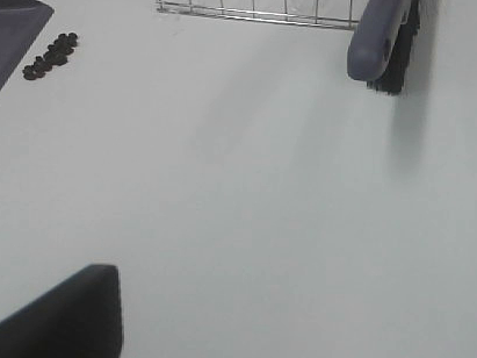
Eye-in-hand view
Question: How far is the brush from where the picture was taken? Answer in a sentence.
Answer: The distance from the camera to the brush is 450 mm.

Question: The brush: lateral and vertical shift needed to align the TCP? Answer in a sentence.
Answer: Lining the jaws up with the brush requires a translation of 56 mm to the right and 18 mm up.

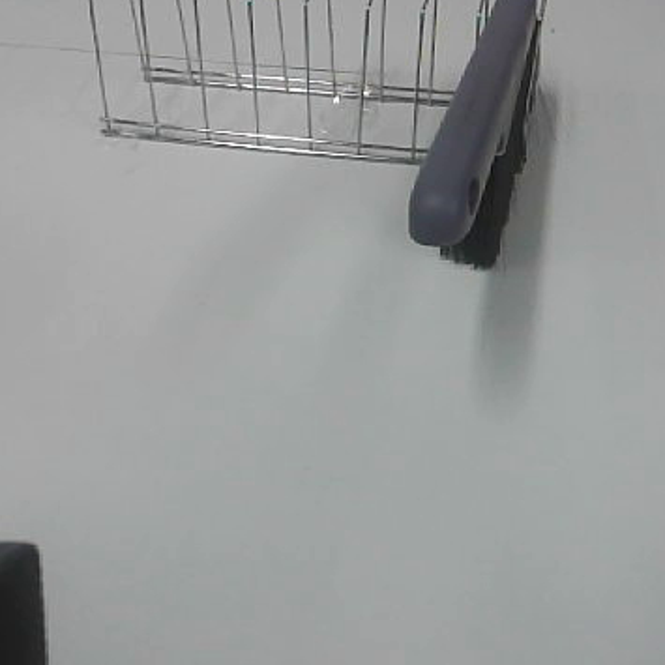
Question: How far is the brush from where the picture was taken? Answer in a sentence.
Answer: The distance from the camera to the brush is 458 mm.

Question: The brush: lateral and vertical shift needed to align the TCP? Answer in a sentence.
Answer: Lining the jaws up with the brush requires a translation of 58 mm to the right and 22 mm up.

